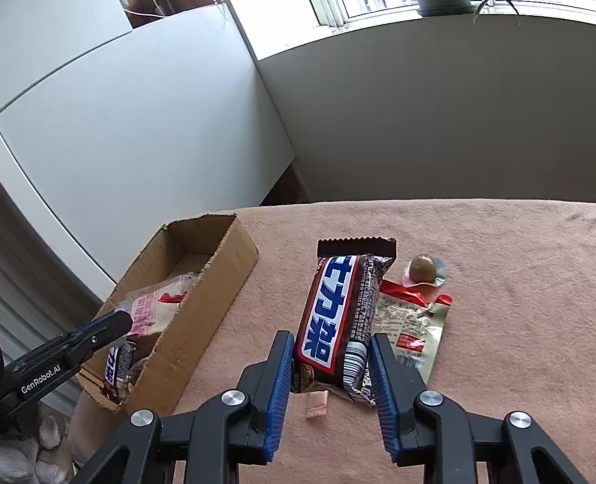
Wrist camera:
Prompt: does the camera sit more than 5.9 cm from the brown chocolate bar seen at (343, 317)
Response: Yes.

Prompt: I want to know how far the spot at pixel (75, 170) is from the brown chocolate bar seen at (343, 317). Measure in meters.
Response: 0.469

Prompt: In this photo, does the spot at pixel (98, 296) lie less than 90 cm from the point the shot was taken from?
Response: Yes.

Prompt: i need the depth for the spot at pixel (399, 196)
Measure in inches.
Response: 33.0

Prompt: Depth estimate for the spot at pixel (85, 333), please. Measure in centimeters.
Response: 19.0

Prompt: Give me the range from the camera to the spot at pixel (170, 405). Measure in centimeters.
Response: 25.0

